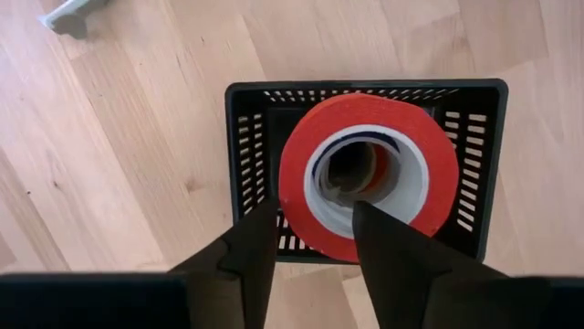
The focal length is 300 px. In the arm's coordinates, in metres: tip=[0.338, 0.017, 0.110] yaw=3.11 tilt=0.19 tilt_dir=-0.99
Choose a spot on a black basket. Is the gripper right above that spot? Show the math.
Black basket: pixel (465, 103)
Going straight down, the gripper lands at: (319, 214)
Error right in the picture: about 0.085 m
Error up in the picture: about 0.041 m
Picture right, in the arm's axes = (cos(yaw), sin(yaw)) = (cos(3.11), sin(3.11)) = (-1.000, 0.032)
Picture up, in the arm's axes = (-sin(yaw), cos(yaw)) = (-0.032, -1.000)
Move = error right * picture right + error up * picture up = 0.085 * (-1.000, 0.032) + 0.041 * (-0.032, -1.000) = (-0.086, -0.038) m
New position = tip + move = (0.338, 0.017) + (-0.086, -0.038) = (0.252, -0.021) m
Distance to move = sqrt((-0.086)^2 + (-0.038)^2) = 0.094 m
Lined up (within 0.02 m)? 0.094 >= 0.02, so no
